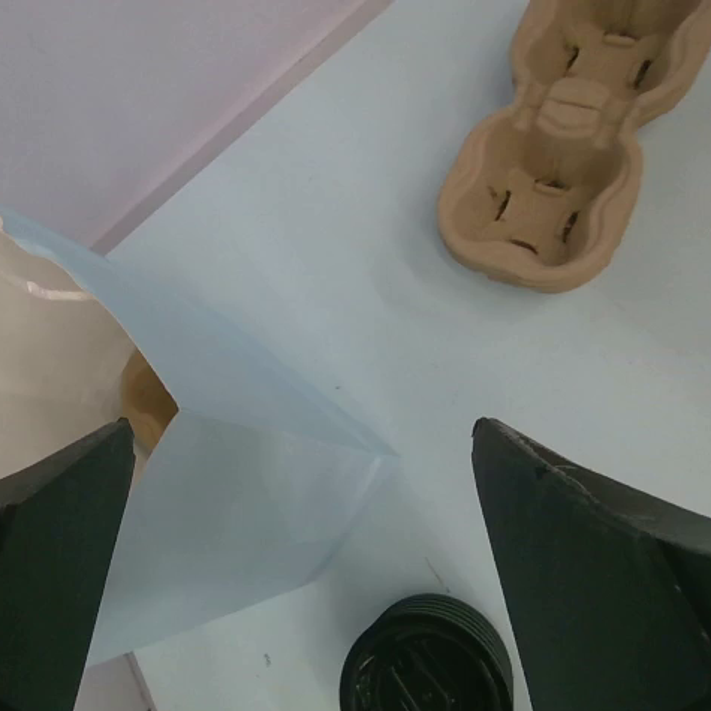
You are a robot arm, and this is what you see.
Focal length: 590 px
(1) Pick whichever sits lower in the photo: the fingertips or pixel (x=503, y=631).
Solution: pixel (x=503, y=631)
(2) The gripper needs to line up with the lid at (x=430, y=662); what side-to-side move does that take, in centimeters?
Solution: right 6.8 cm
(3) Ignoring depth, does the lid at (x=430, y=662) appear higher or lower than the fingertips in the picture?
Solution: lower
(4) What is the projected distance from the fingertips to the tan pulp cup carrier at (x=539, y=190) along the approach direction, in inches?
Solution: 9.7 in
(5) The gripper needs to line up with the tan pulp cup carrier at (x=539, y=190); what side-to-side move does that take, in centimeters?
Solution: right 15.4 cm
